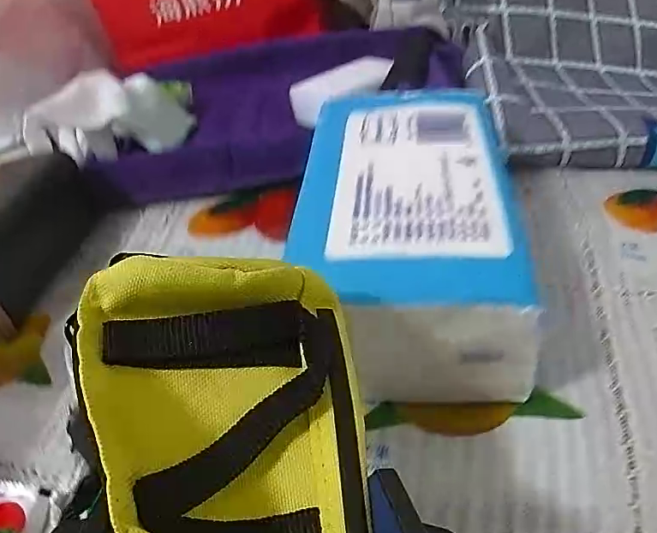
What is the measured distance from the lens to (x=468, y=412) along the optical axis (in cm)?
18.8

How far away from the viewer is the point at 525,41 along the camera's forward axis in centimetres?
37.0

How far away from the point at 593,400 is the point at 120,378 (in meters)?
0.169

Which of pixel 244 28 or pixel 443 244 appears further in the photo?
pixel 244 28

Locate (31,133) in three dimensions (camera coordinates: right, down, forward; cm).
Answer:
(-21.6, -10.8, 34.1)

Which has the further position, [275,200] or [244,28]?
[244,28]

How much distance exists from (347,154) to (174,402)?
0.489 feet

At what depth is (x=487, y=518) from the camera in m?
0.156

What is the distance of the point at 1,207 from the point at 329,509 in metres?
0.268

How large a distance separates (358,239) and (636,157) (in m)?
0.217

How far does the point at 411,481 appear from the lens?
0.171 m

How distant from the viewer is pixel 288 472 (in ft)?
0.353

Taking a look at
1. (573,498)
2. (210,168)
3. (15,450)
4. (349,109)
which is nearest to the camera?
(573,498)

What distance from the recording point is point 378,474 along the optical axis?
4.18 inches

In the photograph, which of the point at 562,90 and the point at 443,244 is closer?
the point at 443,244

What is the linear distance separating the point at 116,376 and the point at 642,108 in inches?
13.92

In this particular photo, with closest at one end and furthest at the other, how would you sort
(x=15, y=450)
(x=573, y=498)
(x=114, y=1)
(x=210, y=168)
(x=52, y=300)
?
(x=573, y=498), (x=15, y=450), (x=52, y=300), (x=210, y=168), (x=114, y=1)

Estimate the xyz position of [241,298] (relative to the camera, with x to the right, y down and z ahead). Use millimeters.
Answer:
(-21, 8, 126)

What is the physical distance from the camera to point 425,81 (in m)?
0.359

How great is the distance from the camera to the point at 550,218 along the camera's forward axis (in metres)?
0.265

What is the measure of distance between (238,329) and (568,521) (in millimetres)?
127

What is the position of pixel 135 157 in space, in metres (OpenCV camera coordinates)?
(-0.124, -0.075, 0.326)

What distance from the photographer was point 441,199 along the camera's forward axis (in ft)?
0.637
